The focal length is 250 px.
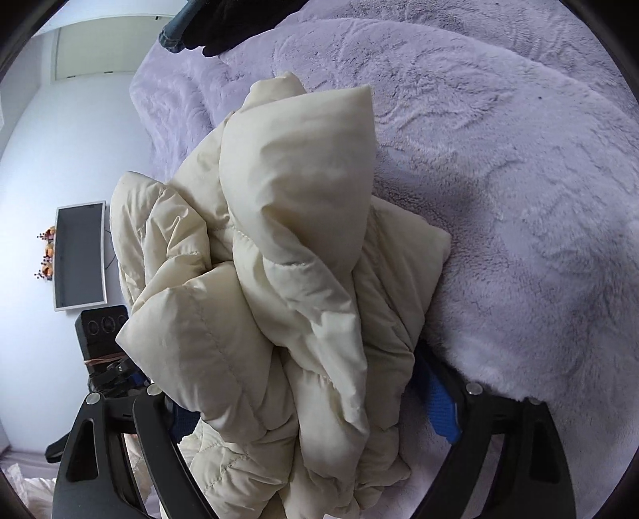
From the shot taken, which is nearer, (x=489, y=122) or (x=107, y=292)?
(x=489, y=122)

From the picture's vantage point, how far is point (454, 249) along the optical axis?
0.092 m

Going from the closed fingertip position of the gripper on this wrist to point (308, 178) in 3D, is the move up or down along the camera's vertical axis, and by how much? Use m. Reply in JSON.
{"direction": "up", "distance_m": 0.060}

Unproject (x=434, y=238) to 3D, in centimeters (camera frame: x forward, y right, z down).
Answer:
(9.1, 4.9, -1.3)

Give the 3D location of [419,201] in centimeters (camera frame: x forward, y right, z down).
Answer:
(10.2, 4.8, -3.2)

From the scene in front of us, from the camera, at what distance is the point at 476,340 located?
3.40 inches

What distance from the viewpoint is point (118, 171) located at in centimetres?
120.1

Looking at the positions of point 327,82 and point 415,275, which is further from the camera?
point 327,82

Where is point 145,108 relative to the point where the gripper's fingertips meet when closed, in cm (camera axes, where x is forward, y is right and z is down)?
(42.8, -58.6, -59.9)

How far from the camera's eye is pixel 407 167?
103 mm

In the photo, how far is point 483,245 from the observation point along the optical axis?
0.081m

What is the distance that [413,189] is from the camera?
103 millimetres

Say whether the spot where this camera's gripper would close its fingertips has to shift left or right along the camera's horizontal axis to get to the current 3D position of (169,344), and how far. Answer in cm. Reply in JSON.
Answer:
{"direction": "left", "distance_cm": 4.9}

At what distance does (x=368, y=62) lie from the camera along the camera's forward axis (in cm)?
9.2

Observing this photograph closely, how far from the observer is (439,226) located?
0.314 ft

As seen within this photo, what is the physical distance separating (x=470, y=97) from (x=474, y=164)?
0.029m

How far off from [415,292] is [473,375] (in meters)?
0.050

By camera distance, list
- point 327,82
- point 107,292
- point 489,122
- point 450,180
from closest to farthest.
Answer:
point 489,122 < point 450,180 < point 327,82 < point 107,292

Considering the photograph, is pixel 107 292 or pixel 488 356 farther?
pixel 107 292

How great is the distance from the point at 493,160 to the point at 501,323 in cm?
6.5

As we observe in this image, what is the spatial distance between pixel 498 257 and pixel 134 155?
1.983 metres

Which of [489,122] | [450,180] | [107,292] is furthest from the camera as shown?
[107,292]

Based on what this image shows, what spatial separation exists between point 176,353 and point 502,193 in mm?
130

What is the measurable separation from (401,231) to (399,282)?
0.065 feet

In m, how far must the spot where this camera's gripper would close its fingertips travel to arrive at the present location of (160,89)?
0.817

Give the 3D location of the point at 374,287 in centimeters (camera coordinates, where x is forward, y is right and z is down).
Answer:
(9.0, 2.3, 0.7)

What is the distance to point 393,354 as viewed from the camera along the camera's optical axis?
3.53 inches
